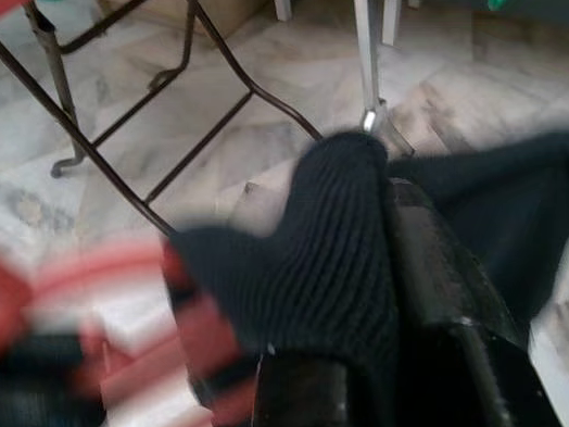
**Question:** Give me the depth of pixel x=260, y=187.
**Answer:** 108.9 cm.

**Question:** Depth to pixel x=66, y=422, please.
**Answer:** 12.9 cm.

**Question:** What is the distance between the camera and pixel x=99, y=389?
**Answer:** 13.5 cm.

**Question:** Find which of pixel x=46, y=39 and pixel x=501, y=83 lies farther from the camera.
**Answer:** Pixel x=501, y=83.

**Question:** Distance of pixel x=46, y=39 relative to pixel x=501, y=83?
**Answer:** 113.6 cm.

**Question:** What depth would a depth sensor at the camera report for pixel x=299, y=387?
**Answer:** 6.8 cm.

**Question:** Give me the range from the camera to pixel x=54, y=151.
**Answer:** 130.1 cm.

